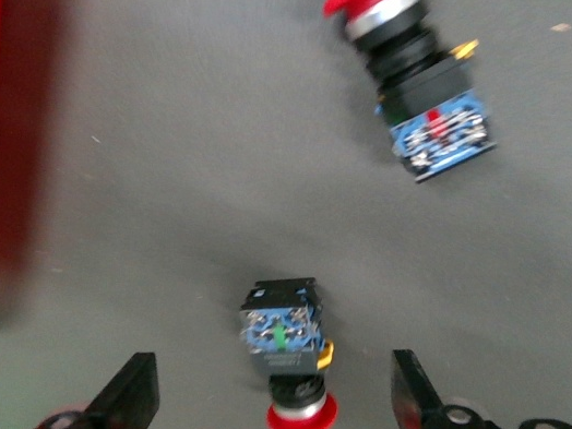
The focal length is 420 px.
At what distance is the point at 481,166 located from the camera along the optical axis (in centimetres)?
18.1

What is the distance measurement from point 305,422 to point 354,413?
45 millimetres

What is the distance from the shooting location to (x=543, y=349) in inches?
7.99

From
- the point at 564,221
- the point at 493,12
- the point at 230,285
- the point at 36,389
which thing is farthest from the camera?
the point at 36,389

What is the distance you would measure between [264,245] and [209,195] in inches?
1.45

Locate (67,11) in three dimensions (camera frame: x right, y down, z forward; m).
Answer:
(-0.098, -0.091, 0.193)

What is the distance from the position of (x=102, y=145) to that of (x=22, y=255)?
89 mm

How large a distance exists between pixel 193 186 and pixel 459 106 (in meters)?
0.126

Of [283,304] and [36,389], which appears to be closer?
[283,304]

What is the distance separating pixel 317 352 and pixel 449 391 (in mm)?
82

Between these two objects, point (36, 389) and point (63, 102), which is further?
point (36, 389)

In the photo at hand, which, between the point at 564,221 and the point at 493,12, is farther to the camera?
the point at 564,221

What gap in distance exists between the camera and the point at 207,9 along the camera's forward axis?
7.16 inches

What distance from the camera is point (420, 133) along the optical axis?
0.158 metres

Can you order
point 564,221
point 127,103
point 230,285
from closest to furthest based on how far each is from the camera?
1. point 564,221
2. point 127,103
3. point 230,285

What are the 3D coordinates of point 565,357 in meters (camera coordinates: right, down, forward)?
(0.139, 0.071, 0.202)

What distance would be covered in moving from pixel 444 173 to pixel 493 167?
0.068 feet

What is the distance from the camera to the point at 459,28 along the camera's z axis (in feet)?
0.544

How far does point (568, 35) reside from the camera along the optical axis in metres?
0.158

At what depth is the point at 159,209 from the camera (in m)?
0.219

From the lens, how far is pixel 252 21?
0.180m

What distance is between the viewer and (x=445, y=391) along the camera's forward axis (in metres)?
0.222

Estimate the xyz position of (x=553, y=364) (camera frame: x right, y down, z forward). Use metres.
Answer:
(0.135, 0.075, 0.204)
